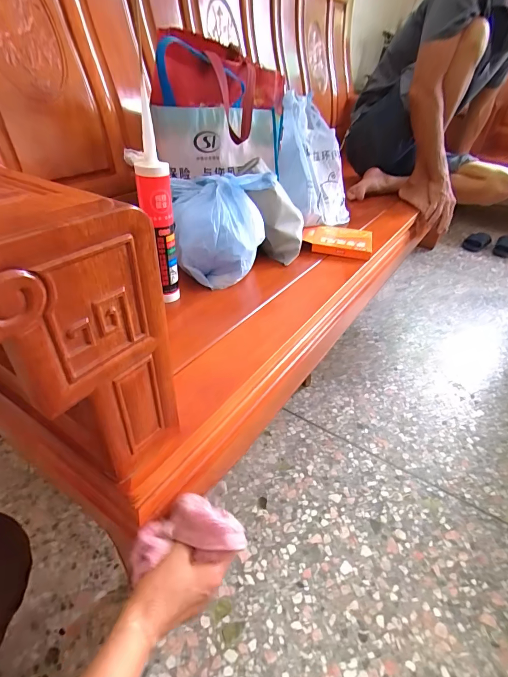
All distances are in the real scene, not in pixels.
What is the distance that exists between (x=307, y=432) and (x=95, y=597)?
1.774ft

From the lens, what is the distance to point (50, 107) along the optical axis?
699 millimetres

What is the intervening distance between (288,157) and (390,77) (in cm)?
73.5

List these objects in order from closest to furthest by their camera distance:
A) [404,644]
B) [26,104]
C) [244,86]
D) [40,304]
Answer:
[40,304], [404,644], [26,104], [244,86]

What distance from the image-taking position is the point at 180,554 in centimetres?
37.3

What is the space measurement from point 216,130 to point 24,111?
36.0 cm

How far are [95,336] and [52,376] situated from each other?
3.9 cm

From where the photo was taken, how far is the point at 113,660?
0.989ft

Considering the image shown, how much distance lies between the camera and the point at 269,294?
67.6 cm

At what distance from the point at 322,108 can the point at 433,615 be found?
2229 millimetres

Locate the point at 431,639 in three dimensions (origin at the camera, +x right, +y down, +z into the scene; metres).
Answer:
(0.293, 0.498, 0.590)

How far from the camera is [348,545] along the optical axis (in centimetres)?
69.4

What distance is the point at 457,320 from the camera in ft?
4.808

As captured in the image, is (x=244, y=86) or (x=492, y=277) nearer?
(x=244, y=86)

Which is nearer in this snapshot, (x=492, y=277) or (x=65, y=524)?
(x=65, y=524)

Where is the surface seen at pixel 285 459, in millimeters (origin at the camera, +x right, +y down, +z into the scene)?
(73, 284, 839)

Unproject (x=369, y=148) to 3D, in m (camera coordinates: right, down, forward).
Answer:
(0.458, -0.756, 1.418)

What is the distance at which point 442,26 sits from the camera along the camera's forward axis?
3.630 feet

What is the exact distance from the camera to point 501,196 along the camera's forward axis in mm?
1310

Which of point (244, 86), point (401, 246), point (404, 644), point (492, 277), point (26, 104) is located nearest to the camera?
point (404, 644)

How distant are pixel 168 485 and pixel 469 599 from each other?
61.6cm

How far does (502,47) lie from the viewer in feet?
4.181

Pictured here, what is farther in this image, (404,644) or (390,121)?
(390,121)
